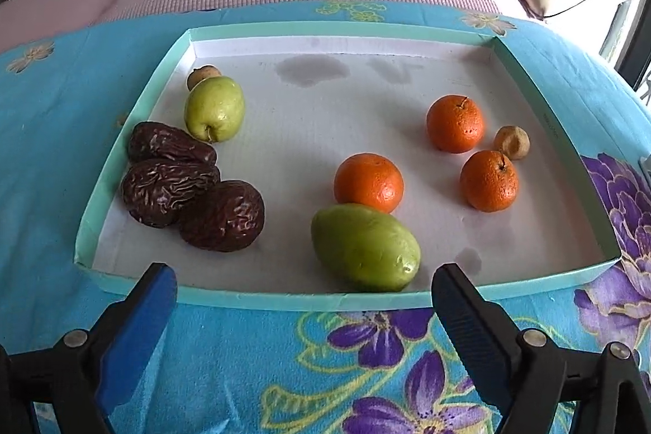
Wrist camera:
(1) If the green pear @ (214,105) stays put, which way does the tray @ (329,90) go to reach it, right or left?
Solution: left
(2) Can you confirm whether the green pear @ (214,105) is narrower than 20 millimeters?
Solution: no
(3) Which direction in the image, down or up, should the orange @ (366,178) be moved toward the green pear @ (214,105)?
Solution: up
(4) Compared with the tray @ (329,90), which side is the small brown round fruit @ (513,140) on in the image, left or right?
Solution: right
(5) which way does the orange @ (366,178) need to move to get to the green pear @ (214,105)? left or right?
Solution: left
(6) To get to the tray @ (329,90), does the orange @ (366,178) need to travel up or down in the frame?
Solution: up
(7) If the orange @ (366,178) were pushed to the tray @ (329,90), would it move closer to the viewer or farther from the viewer?
Solution: farther
